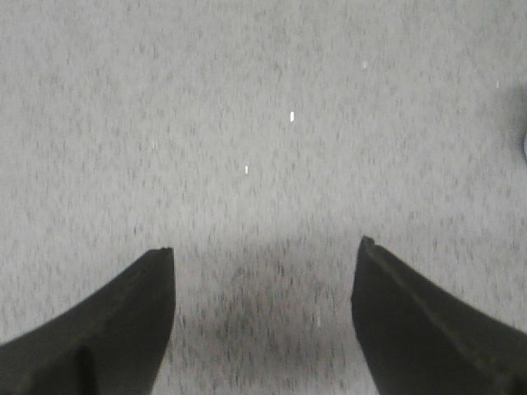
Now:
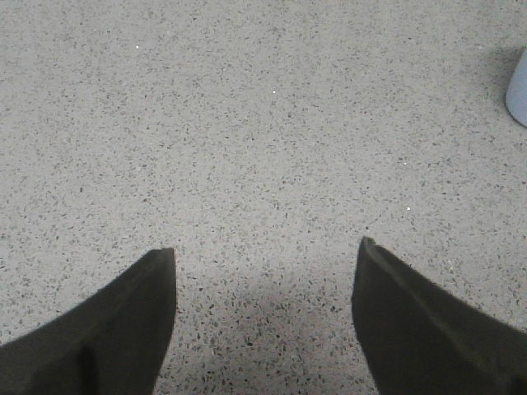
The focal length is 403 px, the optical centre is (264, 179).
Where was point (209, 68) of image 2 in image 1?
[208, 111]
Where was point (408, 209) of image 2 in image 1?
hidden
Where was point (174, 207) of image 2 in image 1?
hidden
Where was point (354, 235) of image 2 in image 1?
hidden
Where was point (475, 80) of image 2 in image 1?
[491, 123]
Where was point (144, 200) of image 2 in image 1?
hidden
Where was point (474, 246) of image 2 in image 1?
hidden
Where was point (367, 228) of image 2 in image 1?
hidden
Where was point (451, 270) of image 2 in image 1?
hidden
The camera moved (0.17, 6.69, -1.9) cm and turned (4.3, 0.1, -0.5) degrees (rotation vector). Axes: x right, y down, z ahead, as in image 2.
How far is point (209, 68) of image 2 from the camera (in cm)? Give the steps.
Match in image 1: (208, 111)
Lens distortion: small
Corrected for the turn = (208, 111) rotated by (-4.3, -0.1, 0.5) degrees = (208, 141)
Disparity in y = 141 - 68 = 73 px
Pixels from centre = 141 - 179 = -38 px
Depth = (focal length * move down - pixels from centre * move ahead) / disparity = (403 * 6.69 - (-38) * (-1.9)) / 73 = (2696.07 - 72.2) / 73 = 2623.87 / 73 = 35.9 cm
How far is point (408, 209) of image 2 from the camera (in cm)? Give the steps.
Match in image 1: hidden, so can't triangulate
Depth: about 29.2 cm
